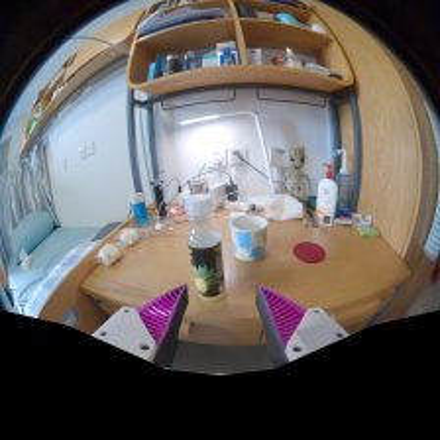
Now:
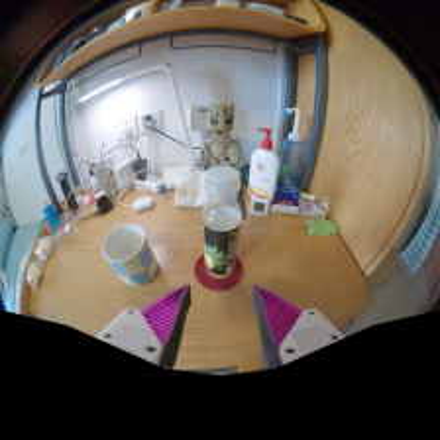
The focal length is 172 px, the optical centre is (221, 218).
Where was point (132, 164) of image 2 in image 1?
[225, 186]
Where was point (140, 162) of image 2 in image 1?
[232, 185]
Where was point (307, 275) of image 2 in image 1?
[364, 256]
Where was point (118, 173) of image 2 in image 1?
[214, 191]
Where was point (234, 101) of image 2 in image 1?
[300, 145]
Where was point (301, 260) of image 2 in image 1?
[358, 249]
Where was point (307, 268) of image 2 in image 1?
[363, 252]
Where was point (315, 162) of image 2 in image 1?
[359, 188]
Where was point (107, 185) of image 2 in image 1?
hidden
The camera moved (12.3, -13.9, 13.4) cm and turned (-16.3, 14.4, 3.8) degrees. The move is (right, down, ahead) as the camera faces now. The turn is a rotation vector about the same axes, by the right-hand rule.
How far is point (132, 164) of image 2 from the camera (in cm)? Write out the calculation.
Same point in image 1: (225, 186)
Lens distortion: too large to triangulate
Depth ≈ 48.7 cm
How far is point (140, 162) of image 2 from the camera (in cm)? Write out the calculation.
Same point in image 1: (232, 185)
Lens distortion: too large to triangulate
Depth ≈ 48.2 cm
